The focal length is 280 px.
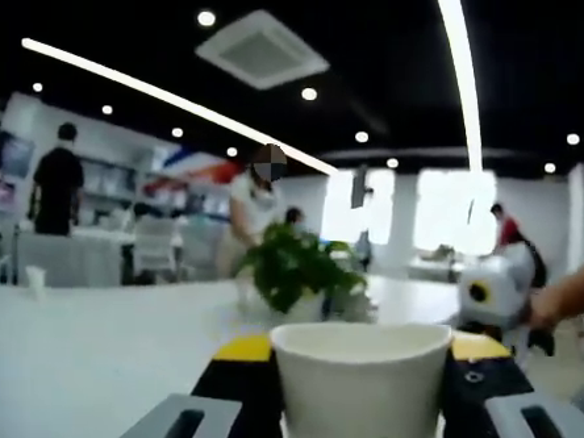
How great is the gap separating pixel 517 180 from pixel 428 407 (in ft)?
18.625

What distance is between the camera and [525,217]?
375.8cm

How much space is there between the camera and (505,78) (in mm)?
2084

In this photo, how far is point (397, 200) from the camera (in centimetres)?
550.8

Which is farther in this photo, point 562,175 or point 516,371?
point 562,175

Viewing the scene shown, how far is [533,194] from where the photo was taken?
3.700m

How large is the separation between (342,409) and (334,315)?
0.810 metres

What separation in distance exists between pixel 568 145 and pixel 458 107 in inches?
90.80

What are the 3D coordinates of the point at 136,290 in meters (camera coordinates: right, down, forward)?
(-0.632, 0.271, 0.964)

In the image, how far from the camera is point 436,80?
2.610 m

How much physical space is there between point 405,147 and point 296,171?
9.795 feet

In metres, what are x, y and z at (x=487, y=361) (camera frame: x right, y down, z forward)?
(0.061, 0.048, 0.066)

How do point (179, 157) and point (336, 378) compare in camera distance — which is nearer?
point (336, 378)

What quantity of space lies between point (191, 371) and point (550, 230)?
18.168 feet

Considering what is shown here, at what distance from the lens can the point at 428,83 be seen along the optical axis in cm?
271.4

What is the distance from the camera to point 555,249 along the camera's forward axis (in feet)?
10.719

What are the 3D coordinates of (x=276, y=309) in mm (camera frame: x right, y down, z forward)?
(-51, 262, 790)

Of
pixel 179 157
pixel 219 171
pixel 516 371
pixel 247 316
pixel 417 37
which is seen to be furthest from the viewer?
pixel 219 171

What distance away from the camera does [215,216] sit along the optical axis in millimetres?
5700

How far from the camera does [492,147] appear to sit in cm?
372.4

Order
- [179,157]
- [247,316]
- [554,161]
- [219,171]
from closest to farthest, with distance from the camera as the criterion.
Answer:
[247,316]
[554,161]
[179,157]
[219,171]

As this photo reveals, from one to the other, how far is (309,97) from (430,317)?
2.865 metres

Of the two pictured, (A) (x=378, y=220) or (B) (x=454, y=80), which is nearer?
(B) (x=454, y=80)
